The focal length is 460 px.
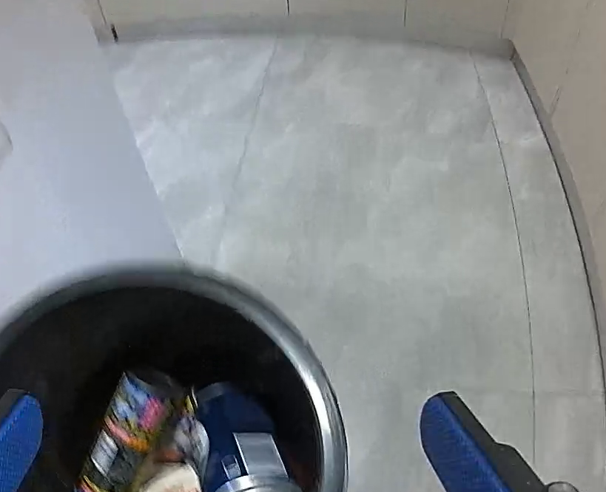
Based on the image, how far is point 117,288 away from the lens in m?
0.275

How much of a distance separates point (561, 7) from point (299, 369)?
136.9cm

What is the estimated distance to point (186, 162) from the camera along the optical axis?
128.3 centimetres

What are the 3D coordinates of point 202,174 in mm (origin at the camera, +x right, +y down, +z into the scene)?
(-280, -203, 1252)

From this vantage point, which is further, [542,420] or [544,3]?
[544,3]

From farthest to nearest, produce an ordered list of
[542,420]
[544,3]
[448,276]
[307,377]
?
[544,3] > [448,276] > [542,420] > [307,377]

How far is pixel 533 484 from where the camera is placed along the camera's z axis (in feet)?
0.235

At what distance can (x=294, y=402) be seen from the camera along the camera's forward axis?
251mm

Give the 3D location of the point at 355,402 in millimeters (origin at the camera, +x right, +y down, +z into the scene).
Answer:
(113, 315, 887)

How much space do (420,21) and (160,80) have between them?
1.006 metres

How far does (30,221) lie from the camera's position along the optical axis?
1.546 ft

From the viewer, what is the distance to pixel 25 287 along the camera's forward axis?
1.538 feet

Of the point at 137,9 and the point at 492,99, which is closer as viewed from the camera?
the point at 492,99

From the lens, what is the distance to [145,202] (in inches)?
31.58

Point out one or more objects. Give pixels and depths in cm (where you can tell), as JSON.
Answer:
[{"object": "yellow-black can", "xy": [125, 445]}, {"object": "blue can", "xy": [247, 467], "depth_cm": 25.2}, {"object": "black bin", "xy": [328, 419], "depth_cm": 22.5}]

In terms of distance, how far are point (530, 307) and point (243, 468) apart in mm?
960

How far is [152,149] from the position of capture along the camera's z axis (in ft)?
4.328

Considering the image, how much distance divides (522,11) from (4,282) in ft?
5.680
